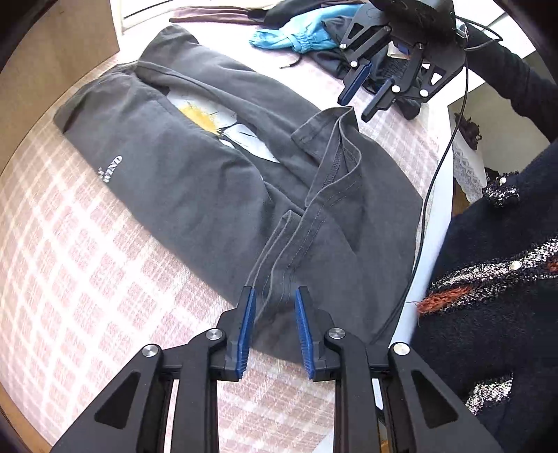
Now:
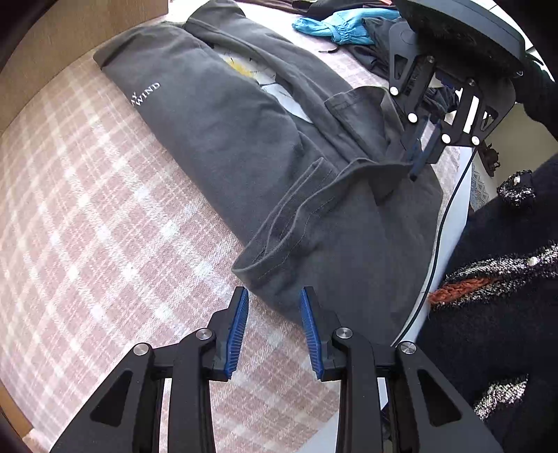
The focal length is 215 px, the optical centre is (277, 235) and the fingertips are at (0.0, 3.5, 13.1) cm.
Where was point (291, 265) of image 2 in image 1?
[276, 320]
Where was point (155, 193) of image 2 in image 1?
[145, 270]
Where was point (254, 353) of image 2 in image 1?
[258, 386]
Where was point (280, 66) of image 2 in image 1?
[240, 106]
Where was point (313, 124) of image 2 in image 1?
[281, 163]
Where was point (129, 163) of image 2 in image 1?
[114, 242]
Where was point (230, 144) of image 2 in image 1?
[202, 214]
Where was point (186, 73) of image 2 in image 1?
[145, 141]
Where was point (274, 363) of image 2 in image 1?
[277, 391]
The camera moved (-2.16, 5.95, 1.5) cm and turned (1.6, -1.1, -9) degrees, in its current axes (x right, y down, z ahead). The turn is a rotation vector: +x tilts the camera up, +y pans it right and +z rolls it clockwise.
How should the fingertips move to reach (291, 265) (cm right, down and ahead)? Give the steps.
Same point in image 1: (276, 320)
Lens distortion: too large to triangulate
Estimated depth ≈ 16.1 cm
Right of the camera = (x − centre x) × depth ÷ focal length = (291 − 277) × 16.1 ÷ 215 = 1.0 cm
Down from the camera = (y − centre y) × depth ÷ focal length = (265 − 235) × 16.1 ÷ 215 = 2.2 cm
Offset = (right, down, depth) − fingertips = (1.0, 2.2, 16.1) − (0.0, 3.5, 13.1) = (1.0, -1.3, 3.0) cm
Is that point where the fingertips would close? no
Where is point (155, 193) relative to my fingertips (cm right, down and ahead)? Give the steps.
Same point in image 1: (145, 270)
Lens distortion: too large to triangulate
Estimated depth ≈ 17.8 cm
Right of the camera ≈ -11.5 cm
Down from the camera ≈ -4.0 cm
Offset = (right, down, depth) − fingertips = (-11.5, -4.0, 17.8) − (0.0, 3.5, 13.1) = (-11.5, -7.5, 4.7) cm
Is that point where the fingertips would close? no
